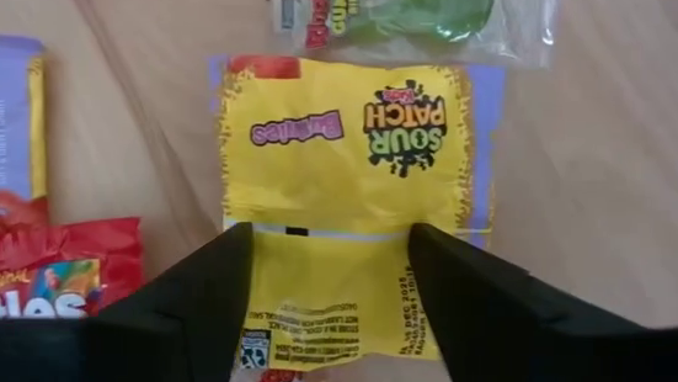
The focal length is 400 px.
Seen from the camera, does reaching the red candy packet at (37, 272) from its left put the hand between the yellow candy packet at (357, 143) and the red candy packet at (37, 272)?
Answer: no
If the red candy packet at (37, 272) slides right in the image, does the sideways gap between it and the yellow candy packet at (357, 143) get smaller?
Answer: yes
